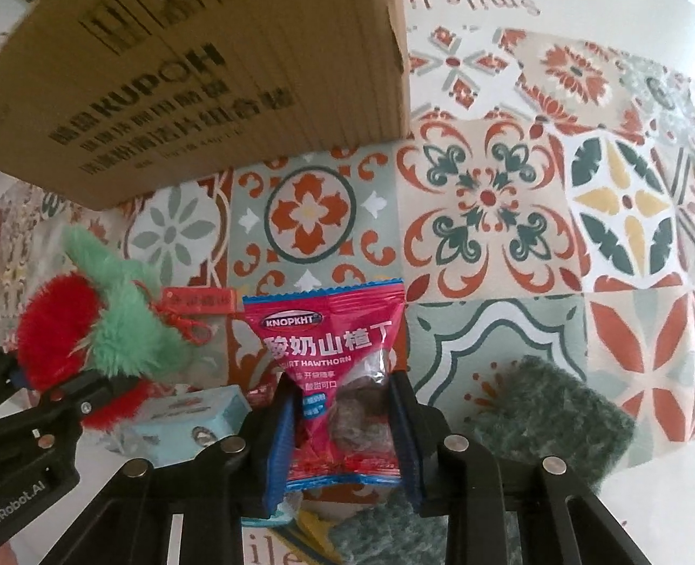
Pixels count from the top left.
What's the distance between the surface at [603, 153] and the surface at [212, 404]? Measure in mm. My estimate is 239 mm.
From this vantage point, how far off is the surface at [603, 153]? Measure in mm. I'd say 142 mm.
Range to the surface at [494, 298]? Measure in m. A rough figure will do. Its depth is about 0.14 m.
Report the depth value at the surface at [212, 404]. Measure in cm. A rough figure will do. 11 cm, roughly.
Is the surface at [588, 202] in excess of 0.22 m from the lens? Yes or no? No
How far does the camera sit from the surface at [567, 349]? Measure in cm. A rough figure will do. Its depth is about 13 cm.
